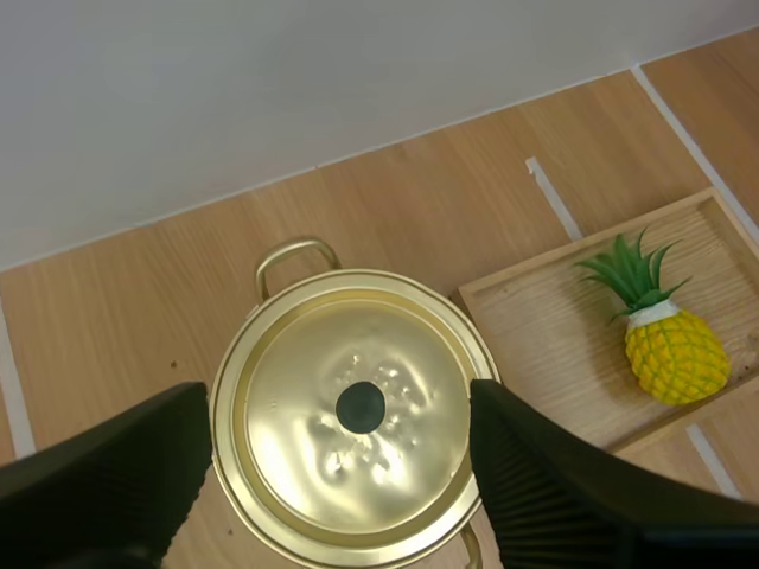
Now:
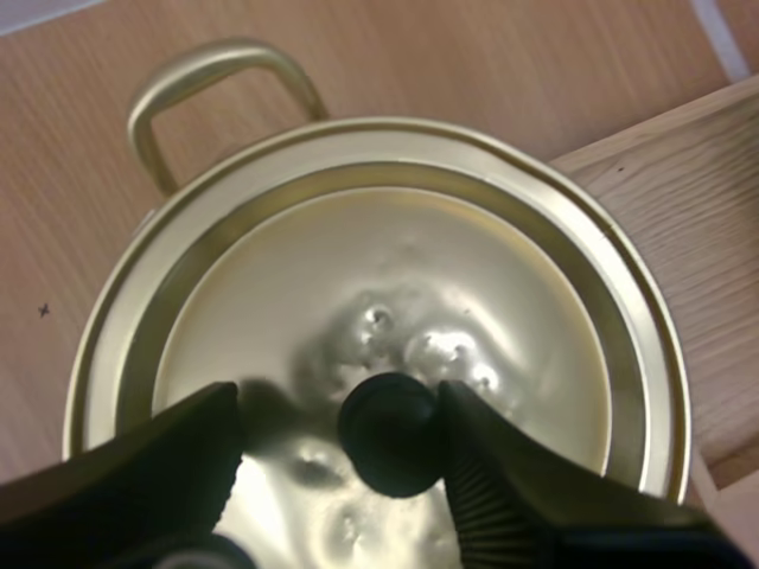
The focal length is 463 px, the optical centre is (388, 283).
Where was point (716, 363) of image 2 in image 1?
[567, 405]
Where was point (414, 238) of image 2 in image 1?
[378, 323]
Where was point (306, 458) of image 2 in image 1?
[323, 426]
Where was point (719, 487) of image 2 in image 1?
hidden
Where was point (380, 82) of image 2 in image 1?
[368, 241]
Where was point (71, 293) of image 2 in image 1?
[189, 354]
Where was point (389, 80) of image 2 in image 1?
[373, 239]
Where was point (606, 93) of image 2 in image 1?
[499, 247]
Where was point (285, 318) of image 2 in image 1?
[315, 359]
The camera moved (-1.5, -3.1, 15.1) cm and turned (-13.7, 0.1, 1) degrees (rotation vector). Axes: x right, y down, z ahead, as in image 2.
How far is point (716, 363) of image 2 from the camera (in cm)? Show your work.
Match in image 1: (567, 405)
Lens distortion: small
Corrected for the turn = (567, 405) rotated by (13.7, -0.1, -1) degrees = (561, 289)
Disparity in x = 561 - 716 = -155 px
Pixels from centre = 561 - 388 = 173 px
Depth = (focal length · move right - pixels from centre · move ahead) / disparity = (463 · (-1.5) - 173 · 15.1) / (-155) = (-694.5 - 2612.3) / (-155) = -3306.8 / (-155) = 21.3 cm
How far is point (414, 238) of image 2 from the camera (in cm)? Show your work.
Match in image 1: (378, 323)
Lens distortion: small
Corrected for the turn = (378, 323) rotated by (13.7, -0.1, -1) degrees = (377, 212)
Disparity in x = 377 - 414 = -37 px
Pixels from centre = 377 - 388 = -11 px
Depth = (focal length · move right - pixels from centre · move ahead) / disparity = (463 · (-1.5) - (-11) · 15.1) / (-37) = (-694.5 - (-166.1)) / (-37) = -528.4 / (-37) = 14.3 cm
